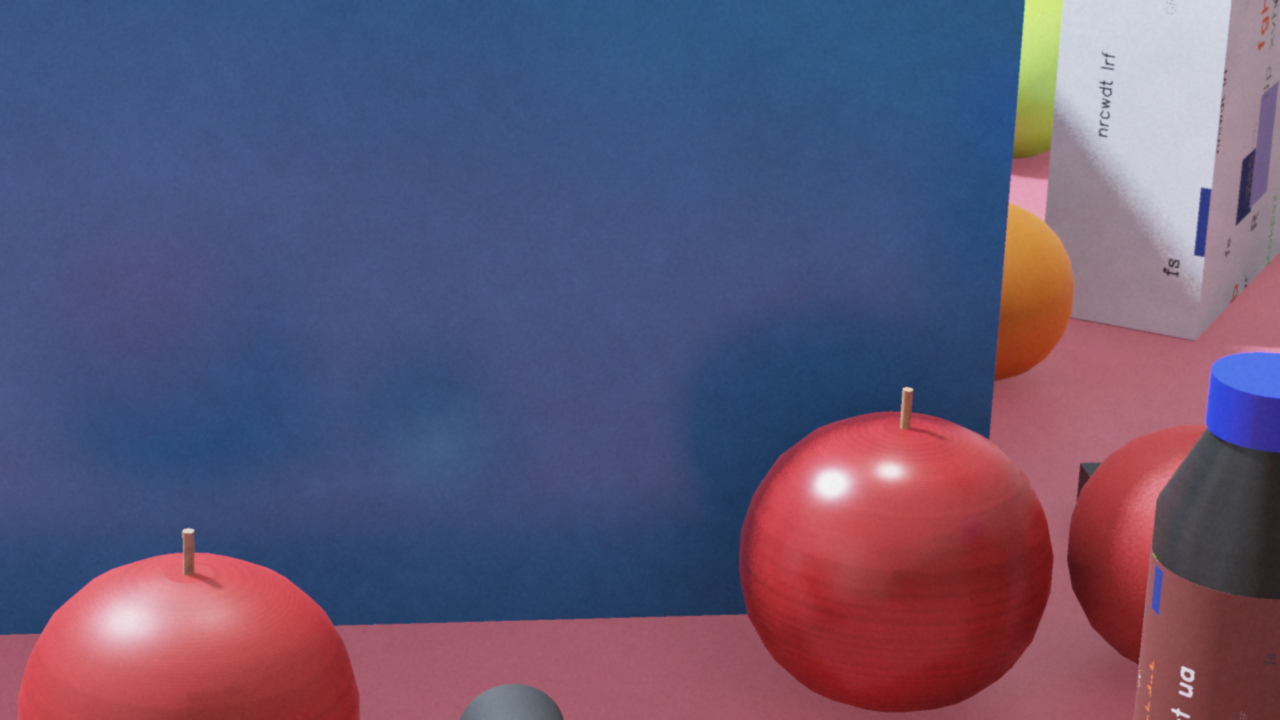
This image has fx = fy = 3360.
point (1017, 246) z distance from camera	104.1 cm
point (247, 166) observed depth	83.3 cm
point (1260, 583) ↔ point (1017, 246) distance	29.6 cm
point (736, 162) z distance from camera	85.2 cm
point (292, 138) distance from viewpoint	83.2 cm
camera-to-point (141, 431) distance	85.4 cm
